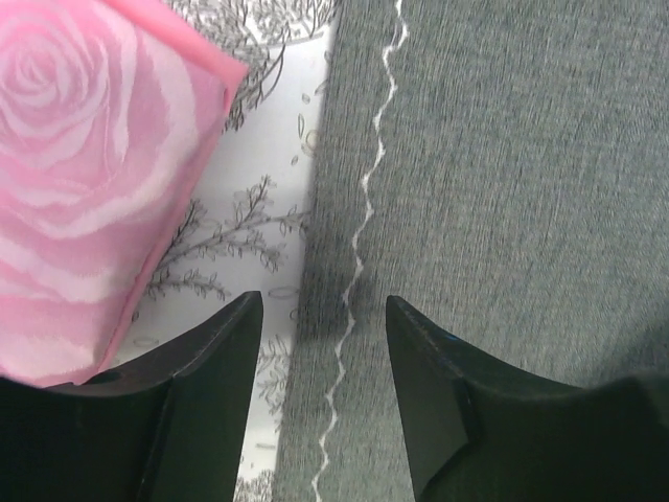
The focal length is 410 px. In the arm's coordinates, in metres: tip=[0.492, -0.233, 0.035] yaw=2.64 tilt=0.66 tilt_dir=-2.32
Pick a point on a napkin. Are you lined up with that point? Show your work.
Napkin: at (99, 178)
Where the gripper would land, going straight down: (317, 294)
Error right in the picture ≈ -0.067 m
Error up in the picture ≈ 0.047 m
Picture right, in the arm's axes = (cos(yaw), sin(yaw)) = (cos(2.64), sin(2.64)) = (-0.877, 0.481)
Picture up, in the arm's axes = (-sin(yaw), cos(yaw)) = (-0.481, -0.877)
Move = error right × picture right + error up × picture up = -0.067 × (-0.877, 0.481) + 0.047 × (-0.481, -0.877) = (0.036, -0.073) m
New position = tip + move = (0.492, -0.233) + (0.036, -0.073) = (0.528, -0.306) m
Length of the move = √(0.036² + (-0.073)²) = 0.081 m
Lined up (within 0.02 m)? 0.081 ≥ 0.02, so no
